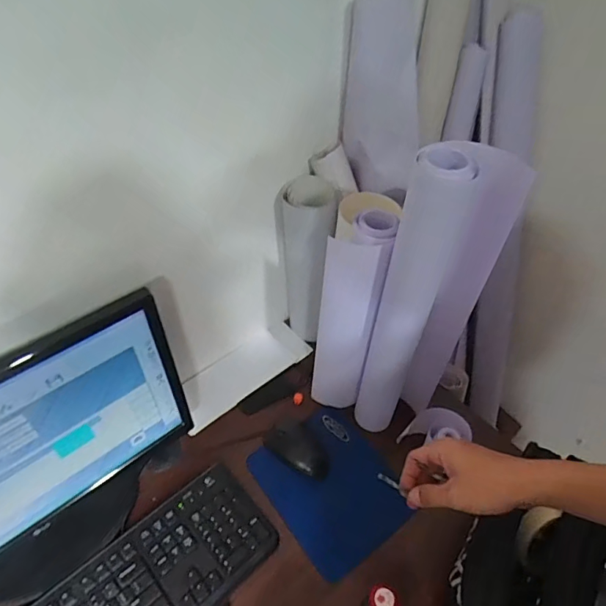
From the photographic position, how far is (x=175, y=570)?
600 millimetres

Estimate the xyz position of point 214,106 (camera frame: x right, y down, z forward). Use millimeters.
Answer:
(-116, -257, 608)

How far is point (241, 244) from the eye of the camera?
72.3 centimetres

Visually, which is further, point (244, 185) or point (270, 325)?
point (270, 325)

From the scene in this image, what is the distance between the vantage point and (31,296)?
0.501 metres

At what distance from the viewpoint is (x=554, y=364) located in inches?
39.19

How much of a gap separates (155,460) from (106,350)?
0.282 metres

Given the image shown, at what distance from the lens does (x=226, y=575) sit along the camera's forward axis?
604 mm

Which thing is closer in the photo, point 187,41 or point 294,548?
point 187,41

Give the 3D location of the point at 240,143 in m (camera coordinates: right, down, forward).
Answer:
(-0.086, -0.218, 0.635)

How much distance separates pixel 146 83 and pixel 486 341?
0.916m

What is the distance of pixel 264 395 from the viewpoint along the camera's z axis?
2.615 ft

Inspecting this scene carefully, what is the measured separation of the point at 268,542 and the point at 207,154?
536 mm

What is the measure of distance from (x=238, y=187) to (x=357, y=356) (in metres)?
0.305

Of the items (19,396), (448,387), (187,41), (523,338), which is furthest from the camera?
(523,338)

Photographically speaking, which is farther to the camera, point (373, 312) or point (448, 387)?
point (448, 387)

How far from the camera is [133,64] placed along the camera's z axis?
56.0 cm

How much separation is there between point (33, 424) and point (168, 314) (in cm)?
24.6

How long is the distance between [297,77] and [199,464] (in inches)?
22.36

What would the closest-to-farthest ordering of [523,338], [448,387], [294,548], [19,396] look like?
[19,396] < [294,548] < [448,387] < [523,338]

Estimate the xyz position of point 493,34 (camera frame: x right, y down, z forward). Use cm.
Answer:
(30.9, -43.5, 75.2)

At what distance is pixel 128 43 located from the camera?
54.6cm

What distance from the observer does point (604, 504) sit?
0.408m
